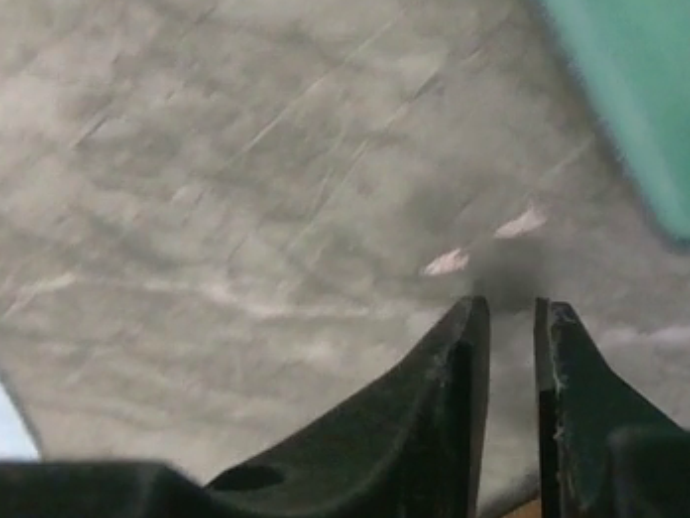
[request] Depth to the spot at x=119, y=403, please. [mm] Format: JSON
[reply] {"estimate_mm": 157}
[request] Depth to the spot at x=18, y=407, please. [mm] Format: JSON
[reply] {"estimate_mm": 157}
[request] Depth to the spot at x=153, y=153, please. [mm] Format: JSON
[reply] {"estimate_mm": 135}
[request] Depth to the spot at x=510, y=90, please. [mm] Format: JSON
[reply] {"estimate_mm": 131}
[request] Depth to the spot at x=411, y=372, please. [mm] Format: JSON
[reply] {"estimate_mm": 105}
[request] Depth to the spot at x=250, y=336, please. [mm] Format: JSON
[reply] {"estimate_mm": 152}
